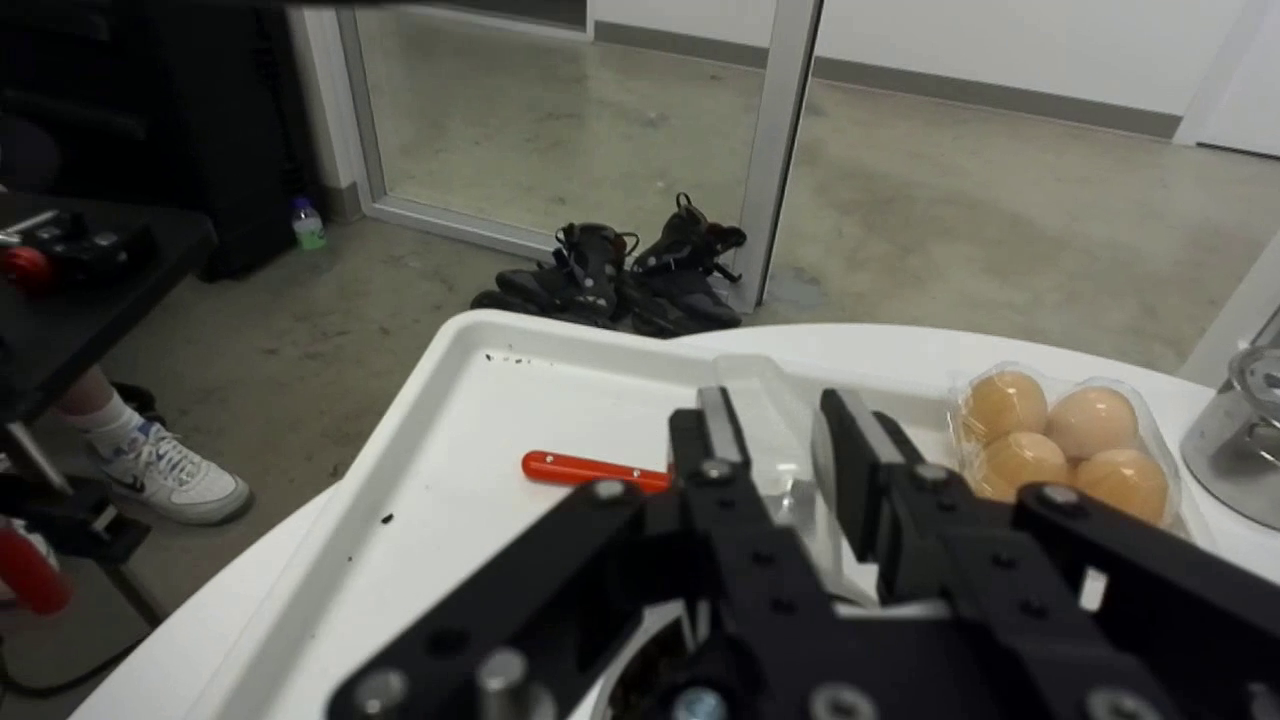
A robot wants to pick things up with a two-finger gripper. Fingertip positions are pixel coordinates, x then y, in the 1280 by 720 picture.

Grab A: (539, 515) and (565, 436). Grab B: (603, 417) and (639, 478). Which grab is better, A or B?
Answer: A

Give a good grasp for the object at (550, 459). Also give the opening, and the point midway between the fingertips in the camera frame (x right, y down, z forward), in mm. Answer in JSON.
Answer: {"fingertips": [[555, 501], [570, 451]], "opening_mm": 36, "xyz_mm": [-43, 66, 416]}

